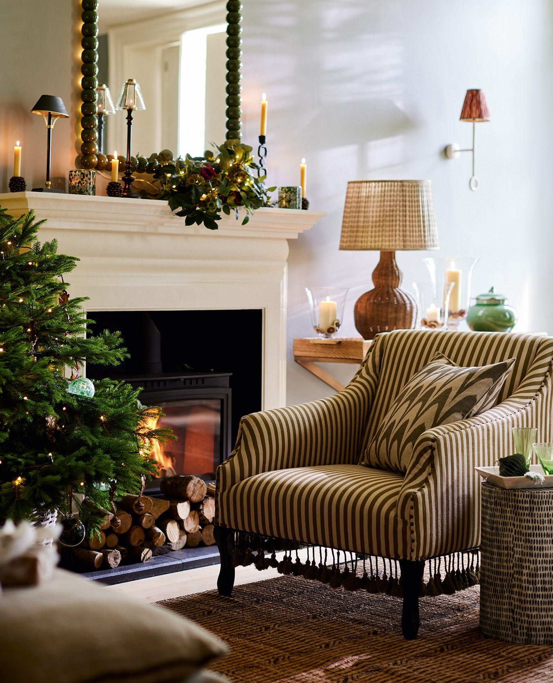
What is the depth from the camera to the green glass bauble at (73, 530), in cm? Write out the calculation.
Edges: (72, 516), (71, 547)
True size parallel to the image plane ≈ 9.2 cm
Size in the image = √((72 − 71)² + (547 − 516)²) = 31 px
Focal length ≈ 900 px
Distance = focal length × true size / size in the image = 900 × 9.2 / 31 = 267.1 cm
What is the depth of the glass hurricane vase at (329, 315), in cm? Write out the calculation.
Edges: (326, 287), (326, 338)
True size parallel to the image plane ≈ 22.4 cm
Size in the image = 338 − 287 = 51 px
Distance = focal length × true size / size in the image = 900 × 22.4 / 51 = 395.3 cm
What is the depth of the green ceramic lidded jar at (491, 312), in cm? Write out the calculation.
Edges: (466, 316), (517, 316)
True size parallel to the image plane ≈ 24.0 cm
Size in the image = 517 − 466 = 51 px
Distance = focal length × true size / size in the image = 900 × 24.0 / 51 = 423.5 cm
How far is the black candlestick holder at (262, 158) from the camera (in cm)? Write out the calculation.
Edges: (263, 134), (263, 174)
True size parallel to the image plane ≈ 17.7 cm
Size in the image = 174 − 134 = 40 px
Distance = focal length × true size / size in the image = 900 × 17.7 / 40 = 398.2 cm
